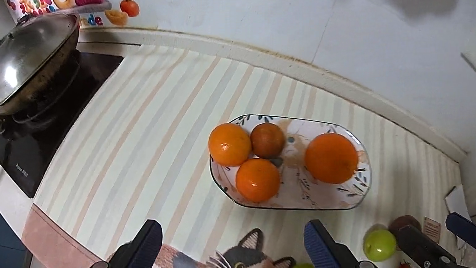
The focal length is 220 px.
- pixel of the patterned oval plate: (x=323, y=202)
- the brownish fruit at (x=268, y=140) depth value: 0.310 m.
